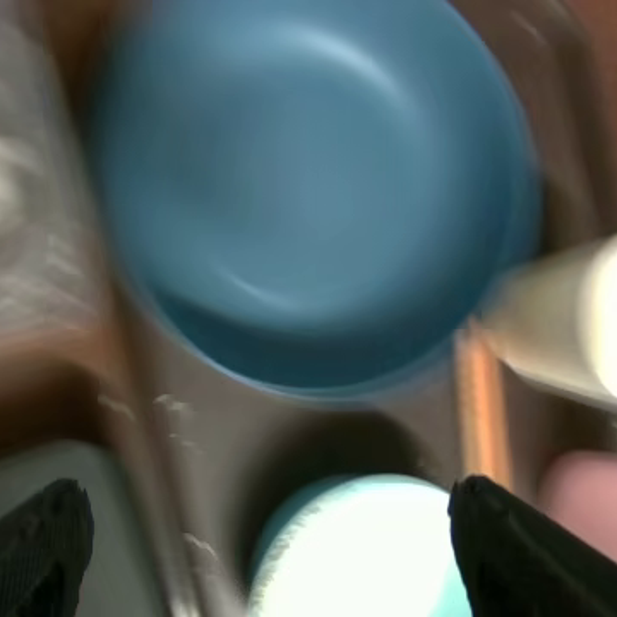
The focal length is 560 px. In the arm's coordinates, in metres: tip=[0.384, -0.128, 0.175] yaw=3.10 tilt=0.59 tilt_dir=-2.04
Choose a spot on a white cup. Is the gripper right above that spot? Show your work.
White cup: at (611, 323)
Going straight down, the gripper lands at: (164, 405)
Error right in the picture ≈ 0.178 m
Error up in the picture ≈ 0.039 m
Picture right, in the arm's axes = (cos(yaw), sin(yaw)) = (cos(3.10), sin(3.10)) = (-0.999, 0.042)
Picture up, in the arm's axes = (-sin(yaw), cos(yaw)) = (-0.042, -0.999)
Move = error right × picture right + error up × picture up = 0.178 × (-0.999, 0.042) + 0.039 × (-0.042, -0.999) = (-0.179, -0.031) m
Goal = tip + move = (0.384, -0.128) + (-0.179, -0.031) = (0.205, -0.159) m
Distance to move = √((-0.179)² + (-0.031)²) = 0.182 m
Lined up (within 0.02 m)? 0.182 ≥ 0.02, so no
